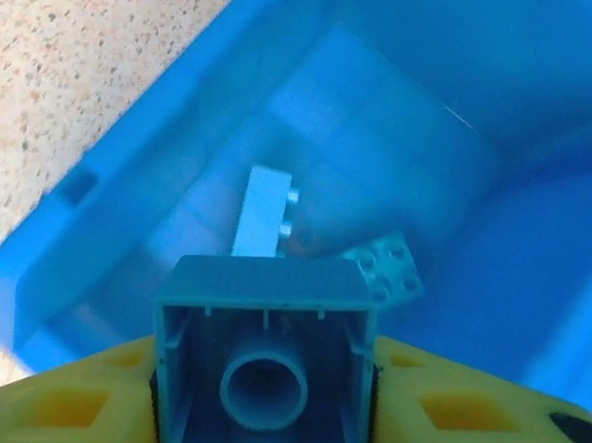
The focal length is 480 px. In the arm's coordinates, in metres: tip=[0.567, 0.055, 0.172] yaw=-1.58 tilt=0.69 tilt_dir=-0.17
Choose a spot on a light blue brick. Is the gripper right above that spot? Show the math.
Light blue brick: pixel (265, 345)
Going straight down, the gripper lands at: (264, 359)
Offset right in the picture ≈ -0.003 m
Offset up in the picture ≈ 0.006 m
Picture right, in the arm's axes = (cos(yaw), sin(yaw)) = (cos(-1.58), sin(-1.58)) = (-0.009, -1.000)
Picture up, in the arm's axes = (-sin(yaw), cos(yaw)) = (1.000, -0.009)
Move = offset right * picture right + offset up * picture up = -0.003 * (-0.009, -1.000) + 0.006 * (1.000, -0.009) = (0.006, 0.003) m
Target = tip + move = (0.567, 0.055) + (0.006, 0.003) = (0.573, 0.058) m
Length of the move = sqrt(0.006^2 + 0.003^2) = 0.007 m
Lined up (within 0.02 m)? 0.007 < 0.02, so yes
